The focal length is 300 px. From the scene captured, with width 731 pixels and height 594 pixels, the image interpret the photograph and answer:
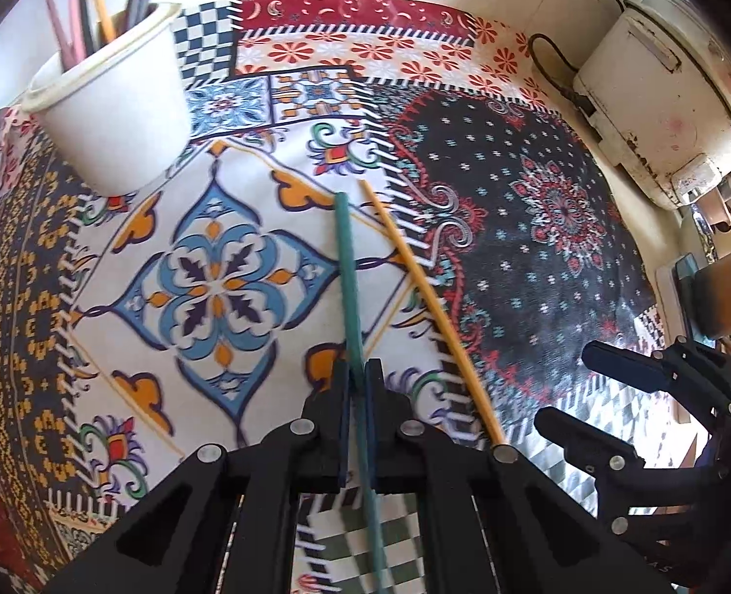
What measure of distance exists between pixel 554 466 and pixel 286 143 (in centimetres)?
25.4

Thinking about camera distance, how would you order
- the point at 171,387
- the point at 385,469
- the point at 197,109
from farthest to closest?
the point at 197,109
the point at 171,387
the point at 385,469

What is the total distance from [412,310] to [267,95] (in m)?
0.177

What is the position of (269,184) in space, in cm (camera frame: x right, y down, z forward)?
(-5.2, -6.1, 14.8)

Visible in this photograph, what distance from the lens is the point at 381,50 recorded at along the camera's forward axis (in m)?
0.210

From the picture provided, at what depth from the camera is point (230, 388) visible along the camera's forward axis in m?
0.118

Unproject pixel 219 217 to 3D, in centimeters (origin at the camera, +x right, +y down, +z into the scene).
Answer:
(-7.5, -4.1, 13.8)

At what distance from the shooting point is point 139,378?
0.355ft

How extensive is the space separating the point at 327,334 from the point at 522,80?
36.8 centimetres

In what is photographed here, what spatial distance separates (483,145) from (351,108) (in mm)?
100

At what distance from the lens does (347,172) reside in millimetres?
160

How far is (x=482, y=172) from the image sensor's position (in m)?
0.182

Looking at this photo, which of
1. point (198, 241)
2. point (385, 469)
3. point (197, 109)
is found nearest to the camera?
point (385, 469)

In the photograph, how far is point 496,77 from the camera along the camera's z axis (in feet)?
0.787

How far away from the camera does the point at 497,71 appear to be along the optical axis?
0.822 ft

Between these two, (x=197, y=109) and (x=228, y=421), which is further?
(x=197, y=109)

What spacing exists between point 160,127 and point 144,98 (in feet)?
0.082

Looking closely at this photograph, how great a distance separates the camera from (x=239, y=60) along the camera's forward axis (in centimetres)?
17.8

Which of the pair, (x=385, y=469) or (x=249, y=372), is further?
(x=249, y=372)

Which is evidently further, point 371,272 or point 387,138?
point 387,138

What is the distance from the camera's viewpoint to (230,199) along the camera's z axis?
142 millimetres

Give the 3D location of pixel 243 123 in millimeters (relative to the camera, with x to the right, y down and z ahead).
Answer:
(-78, -111, 159)

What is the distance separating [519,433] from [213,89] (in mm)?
304
